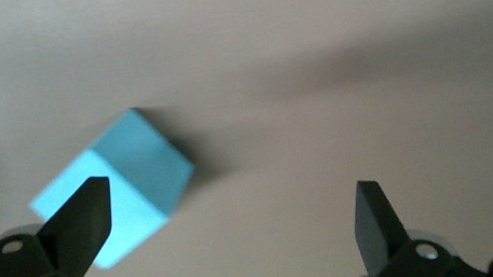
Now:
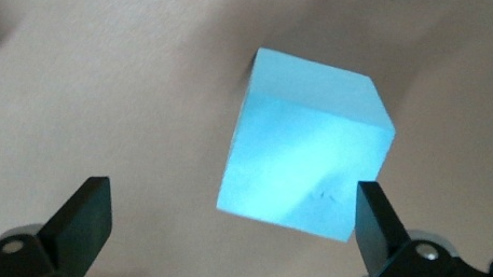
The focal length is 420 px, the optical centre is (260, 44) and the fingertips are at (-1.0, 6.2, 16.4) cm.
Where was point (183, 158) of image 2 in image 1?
[32, 149]
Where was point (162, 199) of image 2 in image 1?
[4, 167]
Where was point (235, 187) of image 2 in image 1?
[53, 199]
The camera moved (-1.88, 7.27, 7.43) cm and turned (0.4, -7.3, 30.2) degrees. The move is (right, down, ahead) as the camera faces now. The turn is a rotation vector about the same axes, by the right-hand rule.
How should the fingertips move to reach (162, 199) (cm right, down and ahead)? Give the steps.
Same point in image 1: (4, 167)
Lens distortion: small
With the camera's turn undone = (4, 167) rotated by (-0.4, 7.3, -30.2) degrees = (159, 257)
Shift in y = 257 − 199 = 58 px
Pixels from centre = 257 − 44 = 213 px
Depth = (focal length × move down − pixels from centre × move ahead) / shift = (420 × 7.27 − 213 × 7.43) / 58 = (3053.4 − 1582.59) / 58 = 1470.81 / 58 = 25.4 cm
Right of the camera = (x − centre x) × depth / focal length = (162 − 260) × 25.4 / 420 = -5.9 cm
Down from the camera = (y − centre y) × depth / focal length = (199 − 44) × 25.4 / 420 = 9.4 cm
Offset = (right, down, depth) − fingertips = (-5.9, 9.4, 25.4) − (-1.0, 6.2, 16.4) = (-4.9, 3.2, 9.0) cm
Between the fingers? no
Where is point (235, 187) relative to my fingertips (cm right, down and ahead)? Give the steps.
Same point in image 1: (53, 199)
Lens distortion: small
With the camera's turn undone = (53, 199) rotated by (-0.4, 7.3, -30.2) degrees = (214, 263)
Shift in y = 263 − 187 = 76 px
Pixels from centre = 263 − 44 = 219 px
Depth = (focal length × move down − pixels from centre × move ahead) / shift = (420 × 7.27 − 219 × 7.43) / 76 = (3053.4 − 1627.17) / 76 = 1426.23 / 76 = 18.8 cm
Right of the camera = (x − centre x) × depth / focal length = (235 − 260) × 18.8 / 420 = -1.1 cm
Down from the camera = (y − centre y) × depth / focal length = (187 − 44) × 18.8 / 420 = 6.4 cm
Offset = (right, down, depth) − fingertips = (-1.1, 6.4, 18.8) − (-1.0, 6.2, 16.4) = (-0.1, 0.2, 2.4) cm
Between the fingers? no
